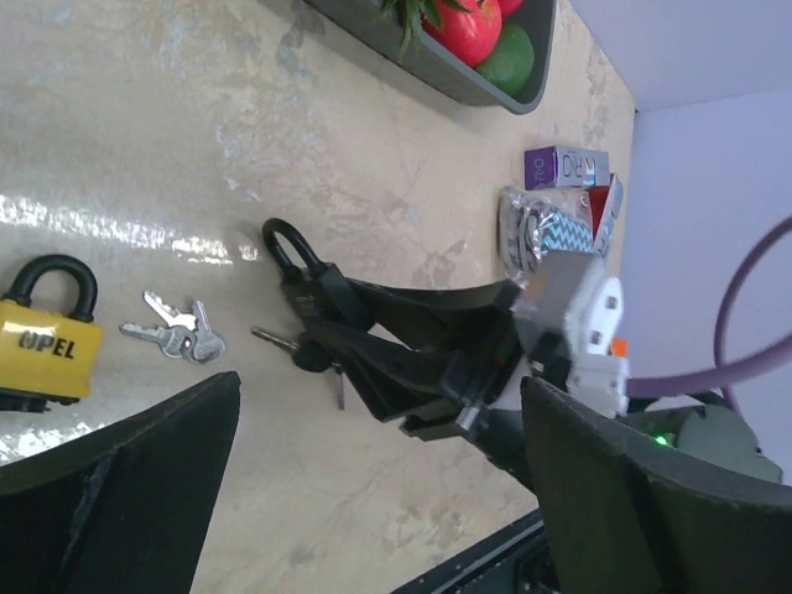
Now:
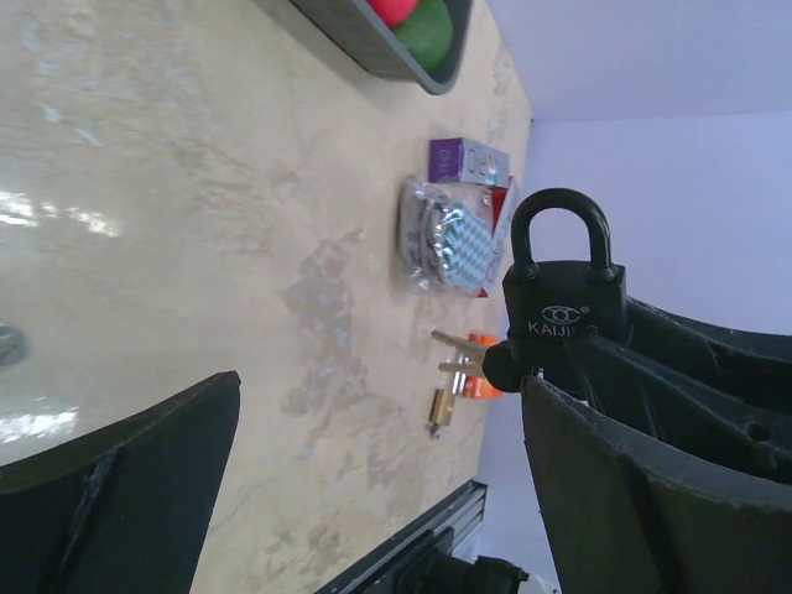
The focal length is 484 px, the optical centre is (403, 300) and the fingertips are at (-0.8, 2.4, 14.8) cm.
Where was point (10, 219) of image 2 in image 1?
[211, 260]
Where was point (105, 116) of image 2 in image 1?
[264, 179]
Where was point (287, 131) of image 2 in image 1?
[394, 166]
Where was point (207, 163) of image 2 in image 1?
[334, 202]
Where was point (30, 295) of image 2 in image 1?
[226, 312]
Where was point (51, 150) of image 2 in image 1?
[233, 209]
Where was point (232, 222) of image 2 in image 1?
[355, 246]
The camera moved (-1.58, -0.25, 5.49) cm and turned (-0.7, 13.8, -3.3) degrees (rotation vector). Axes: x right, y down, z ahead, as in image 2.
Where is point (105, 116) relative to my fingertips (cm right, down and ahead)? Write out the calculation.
In image 1: (264, 179)
Lens distortion: small
With the camera's turn undone = (264, 179) rotated by (0.7, -13.8, 3.3) degrees = (133, 147)
Disparity in y = 147 − 116 = 31 px
Pixels from centre = 147 − 300 = -153 px
Depth = (focal length × move down − pixels from centre × move ahead) ÷ disparity = (484 × (-0.25) − (-153) × 5.49) ÷ 31 = (-121 − (-839.97)) ÷ 31 = 718.97 ÷ 31 = 23.2 cm
Right of the camera ≈ -14.5 cm
Down from the camera ≈ -8.9 cm
Offset = (right, down, depth) − fingertips = (-14.5, -8.9, 23.2) − (-0.8, 2.4, 14.8) = (-13.7, -11.3, 8.4) cm
If I closed now, would that point be between the fingertips? no
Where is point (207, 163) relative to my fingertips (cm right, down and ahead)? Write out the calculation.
In image 1: (334, 202)
Lens distortion: small
With the camera's turn undone = (334, 202) rotated by (0.7, -13.8, 3.3) degrees = (215, 182)
Disparity in y = 182 − 163 = 19 px
Pixels from centre = 182 − 300 = -118 px
Depth = (focal length × move down − pixels from centre × move ahead) ÷ disparity = (484 × (-0.25) − (-118) × 5.49) ÷ 19 = (-121 − (-647.82)) ÷ 19 = 526.82 ÷ 19 = 27.7 cm
Right of the camera ≈ -11.4 cm
Down from the camera ≈ -7.9 cm
Offset = (right, down, depth) − fingertips = (-11.4, -7.9, 27.7) − (-0.8, 2.4, 14.8) = (-10.6, -10.3, 12.9) cm
If I closed now, would that point be between the fingertips? no
